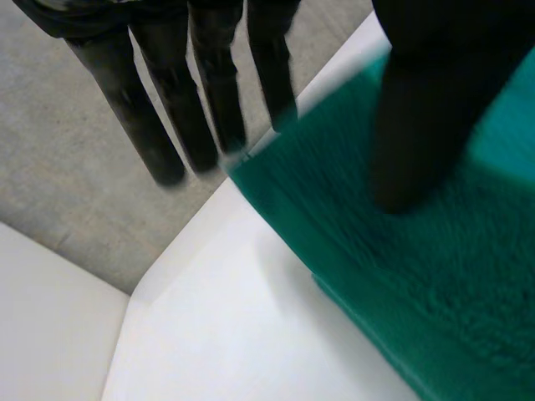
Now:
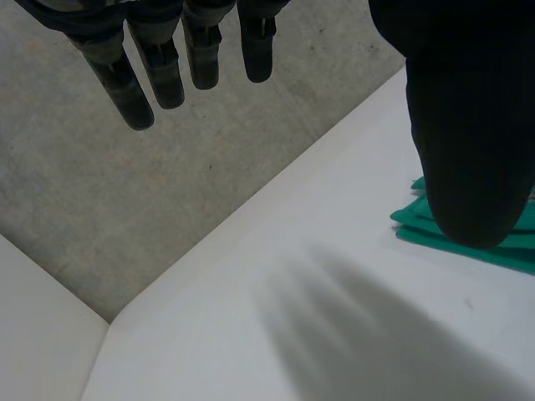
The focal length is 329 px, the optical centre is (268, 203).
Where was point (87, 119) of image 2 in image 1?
[48, 47]
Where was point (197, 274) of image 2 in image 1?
[221, 225]
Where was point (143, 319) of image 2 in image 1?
[164, 287]
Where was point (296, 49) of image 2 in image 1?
out of view
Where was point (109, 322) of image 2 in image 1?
[128, 294]
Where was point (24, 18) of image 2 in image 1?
out of view
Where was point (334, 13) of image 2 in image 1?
out of view
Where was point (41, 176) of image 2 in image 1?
[9, 131]
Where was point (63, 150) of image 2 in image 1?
[27, 94]
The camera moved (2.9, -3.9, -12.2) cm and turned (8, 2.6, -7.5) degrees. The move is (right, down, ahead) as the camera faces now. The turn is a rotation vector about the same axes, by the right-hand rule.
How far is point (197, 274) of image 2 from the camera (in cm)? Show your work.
Match in image 1: (221, 225)
Lens distortion: small
With the camera's turn undone = (221, 225) rotated by (-8, -2.6, 7.5) degrees = (199, 265)
Shift in y = 265 - 274 = -9 px, too small to triangulate
Depth: about 52.6 cm
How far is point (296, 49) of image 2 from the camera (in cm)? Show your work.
Match in image 1: out of view, so can't triangulate
Depth: about 64.5 cm
